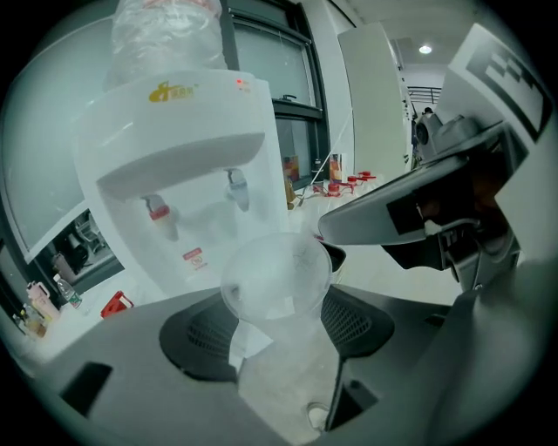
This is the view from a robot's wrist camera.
Estimate how far from the lens the spot at <235, 226> is. (Unit: centimetres)

24.3

Estimate how far from the lens the spot at <299, 187> is. (Unit: centimetres)

112.4

Estimate how far from the lens the spot at <294, 165> is. (Unit: centimetres)

142.9

Estimate how far from the lens the spot at <234, 126> is. (Unit: centimetres)

15.5

Estimate how far from the lens the spot at <224, 334> is. (Unit: centimetres)

6.6

Estimate how far from the lens the spot at <271, 114> is. (Unit: centimetres)

18.1

The spot at <285, 266> is how far from the camera in centimetres?

9.8

